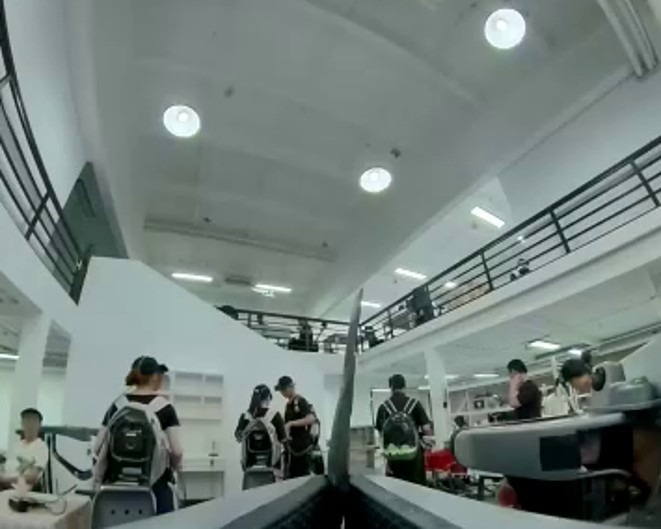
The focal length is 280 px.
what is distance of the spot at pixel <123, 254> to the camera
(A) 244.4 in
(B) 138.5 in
A

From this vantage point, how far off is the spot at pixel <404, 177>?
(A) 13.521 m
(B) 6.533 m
B

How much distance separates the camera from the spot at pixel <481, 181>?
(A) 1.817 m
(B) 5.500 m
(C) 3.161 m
B

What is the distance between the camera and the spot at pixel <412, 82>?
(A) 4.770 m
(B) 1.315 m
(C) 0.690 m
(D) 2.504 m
A

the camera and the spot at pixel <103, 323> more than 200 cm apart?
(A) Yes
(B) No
A

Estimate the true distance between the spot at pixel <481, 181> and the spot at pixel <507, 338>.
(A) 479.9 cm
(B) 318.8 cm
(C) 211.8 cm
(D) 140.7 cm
B

